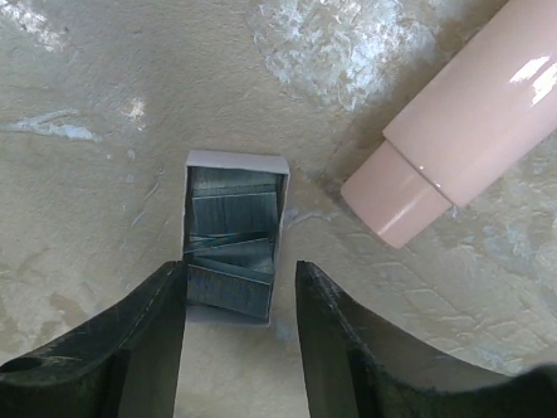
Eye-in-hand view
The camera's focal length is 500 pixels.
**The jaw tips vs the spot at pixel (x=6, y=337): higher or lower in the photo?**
In the photo, the jaw tips appear higher than the spot at pixel (x=6, y=337).

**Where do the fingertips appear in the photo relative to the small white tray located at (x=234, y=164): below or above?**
The fingertips appear below the small white tray located at (x=234, y=164) in the photo.

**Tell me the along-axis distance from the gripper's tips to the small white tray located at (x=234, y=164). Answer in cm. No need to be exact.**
Around 2 cm to go.

